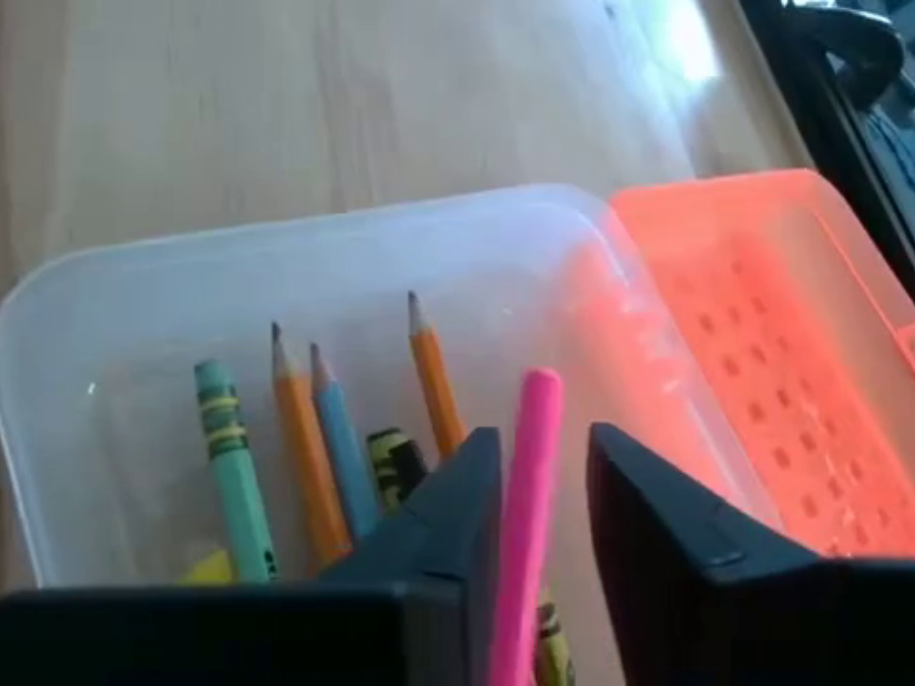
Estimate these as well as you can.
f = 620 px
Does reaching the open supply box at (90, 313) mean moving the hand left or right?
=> left
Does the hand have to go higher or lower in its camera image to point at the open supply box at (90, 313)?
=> up
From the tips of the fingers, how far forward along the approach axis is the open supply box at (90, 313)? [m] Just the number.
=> 0.027
